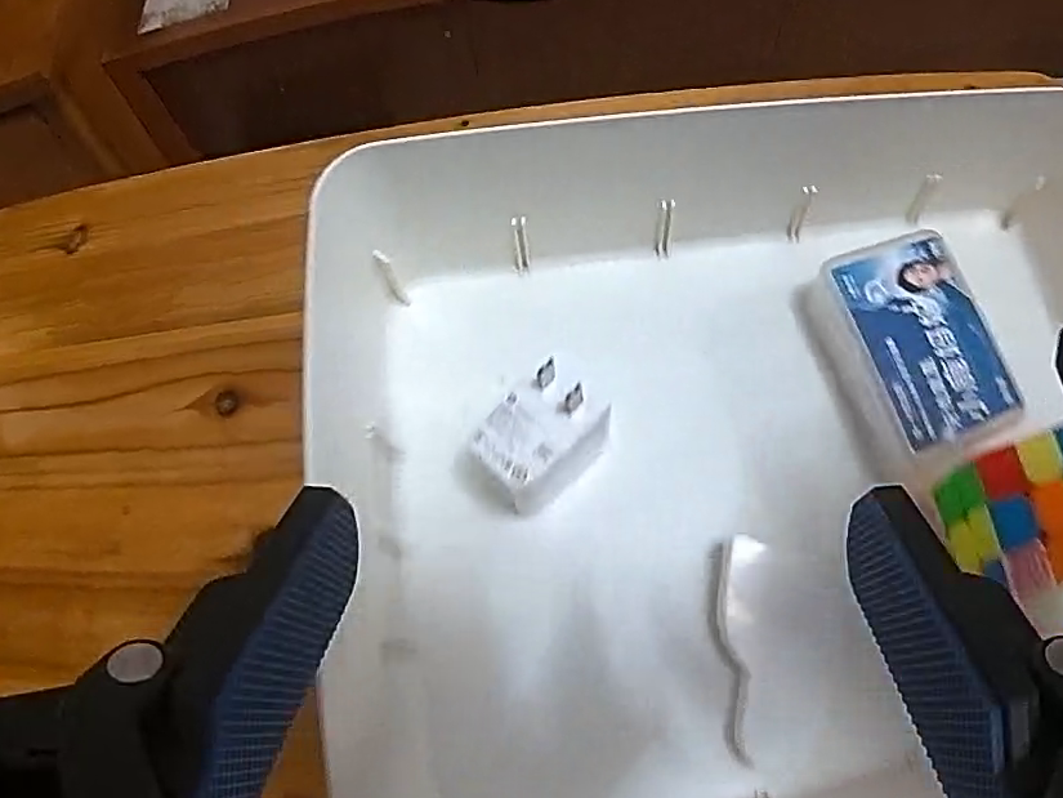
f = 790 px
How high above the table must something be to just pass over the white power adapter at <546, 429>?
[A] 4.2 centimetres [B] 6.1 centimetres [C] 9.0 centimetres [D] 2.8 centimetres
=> B
